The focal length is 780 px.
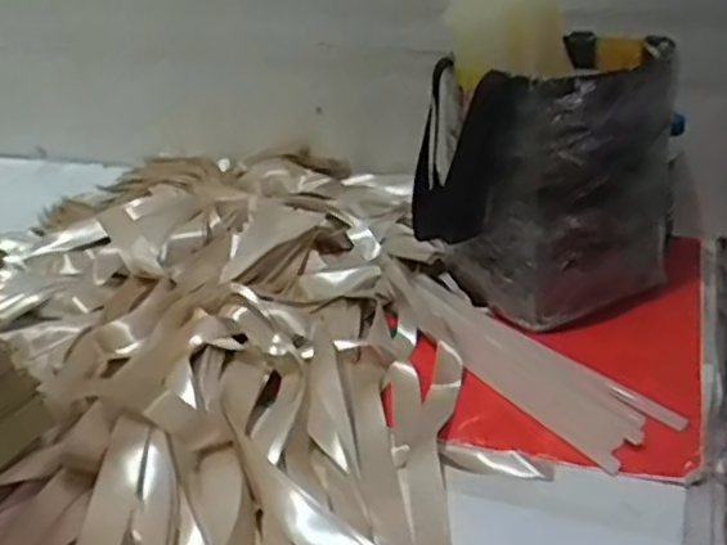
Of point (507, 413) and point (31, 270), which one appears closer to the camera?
point (507, 413)

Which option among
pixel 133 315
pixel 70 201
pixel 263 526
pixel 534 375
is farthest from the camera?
pixel 70 201

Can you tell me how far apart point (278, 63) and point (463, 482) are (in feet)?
2.365

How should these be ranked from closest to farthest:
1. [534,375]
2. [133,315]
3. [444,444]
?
1. [444,444]
2. [534,375]
3. [133,315]

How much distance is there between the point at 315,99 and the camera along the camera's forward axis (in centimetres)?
105.1

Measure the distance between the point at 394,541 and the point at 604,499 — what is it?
151 mm

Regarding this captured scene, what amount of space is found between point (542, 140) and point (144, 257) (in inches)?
16.83

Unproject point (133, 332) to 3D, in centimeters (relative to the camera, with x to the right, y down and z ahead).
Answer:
(-22.0, 5.7, 74.0)

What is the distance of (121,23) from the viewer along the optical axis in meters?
1.261

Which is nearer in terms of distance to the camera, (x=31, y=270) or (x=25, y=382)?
(x=25, y=382)

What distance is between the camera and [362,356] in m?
0.706

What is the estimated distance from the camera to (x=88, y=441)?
55.1 centimetres

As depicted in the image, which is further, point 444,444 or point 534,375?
point 534,375

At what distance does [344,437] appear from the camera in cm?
59.2

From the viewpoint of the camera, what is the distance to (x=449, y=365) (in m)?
0.685

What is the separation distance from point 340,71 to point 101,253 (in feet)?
1.244

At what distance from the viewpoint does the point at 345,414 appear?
2.019 feet

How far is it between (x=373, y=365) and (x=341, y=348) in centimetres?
3.9

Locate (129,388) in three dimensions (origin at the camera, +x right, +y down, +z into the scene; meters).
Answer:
(-0.187, 0.093, 0.618)

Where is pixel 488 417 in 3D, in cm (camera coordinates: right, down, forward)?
(10.0, 11.6, 62.0)

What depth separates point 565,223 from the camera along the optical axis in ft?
2.278

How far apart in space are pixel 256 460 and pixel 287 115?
0.670 meters

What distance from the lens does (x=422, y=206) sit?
80.6 cm
